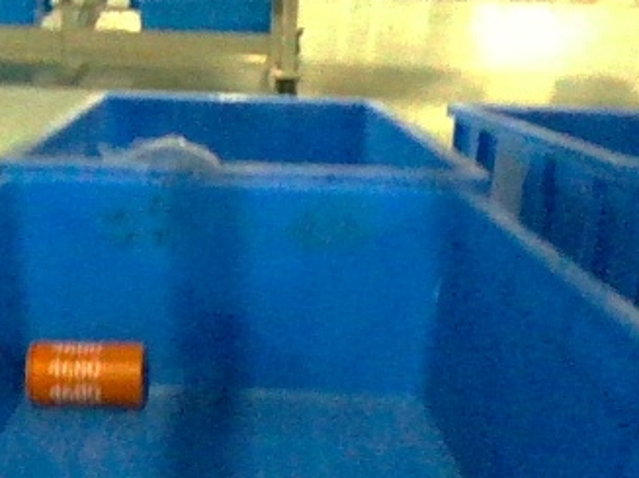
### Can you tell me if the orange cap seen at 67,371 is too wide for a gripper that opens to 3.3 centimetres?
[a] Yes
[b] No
[a] Yes

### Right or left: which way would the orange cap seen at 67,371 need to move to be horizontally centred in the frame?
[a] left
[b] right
[b] right

